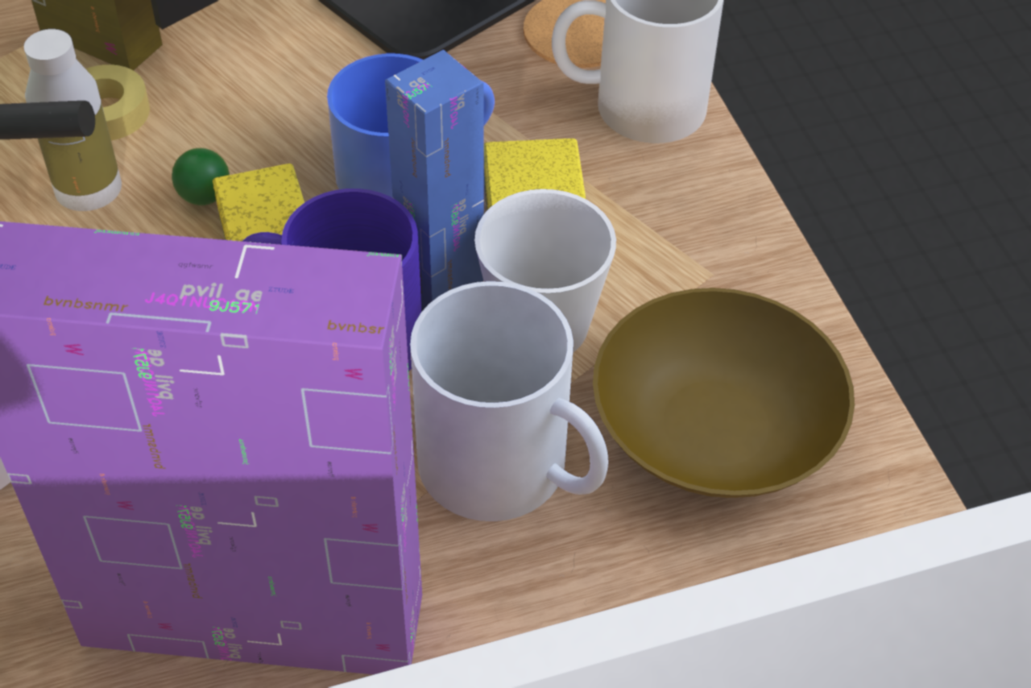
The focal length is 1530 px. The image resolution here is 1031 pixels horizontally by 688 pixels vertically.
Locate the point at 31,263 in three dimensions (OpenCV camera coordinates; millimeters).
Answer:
(-205, -34, 646)

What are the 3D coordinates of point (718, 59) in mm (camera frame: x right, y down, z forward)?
(327, -459, 2463)

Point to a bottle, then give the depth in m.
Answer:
[72, 159], 1.027 m

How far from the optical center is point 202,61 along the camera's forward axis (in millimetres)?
1167

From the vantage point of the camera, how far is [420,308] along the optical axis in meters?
0.966

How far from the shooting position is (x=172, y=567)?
2.541 feet

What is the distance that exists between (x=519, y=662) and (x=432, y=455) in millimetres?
322

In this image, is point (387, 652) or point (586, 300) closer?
point (387, 652)

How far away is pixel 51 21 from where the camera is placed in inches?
45.84

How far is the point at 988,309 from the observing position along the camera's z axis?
2134 mm

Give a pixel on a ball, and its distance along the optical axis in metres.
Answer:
(198, 175), 1.041 metres

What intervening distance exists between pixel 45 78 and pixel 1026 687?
0.691 m

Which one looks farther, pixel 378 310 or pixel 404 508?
pixel 404 508

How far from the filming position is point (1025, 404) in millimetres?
2030

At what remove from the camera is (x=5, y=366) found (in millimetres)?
655

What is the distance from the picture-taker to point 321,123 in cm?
112.6

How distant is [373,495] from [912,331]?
60.36 inches

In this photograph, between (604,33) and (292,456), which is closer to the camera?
(292,456)

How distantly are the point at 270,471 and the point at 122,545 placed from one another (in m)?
0.114
